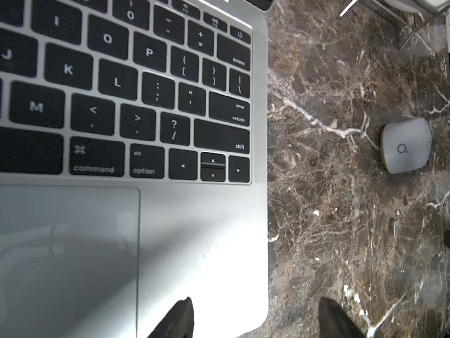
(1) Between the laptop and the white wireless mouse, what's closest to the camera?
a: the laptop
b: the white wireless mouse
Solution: a
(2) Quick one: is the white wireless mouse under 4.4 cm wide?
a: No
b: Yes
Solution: a
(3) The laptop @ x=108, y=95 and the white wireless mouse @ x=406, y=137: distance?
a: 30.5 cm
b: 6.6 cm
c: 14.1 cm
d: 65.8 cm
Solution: a
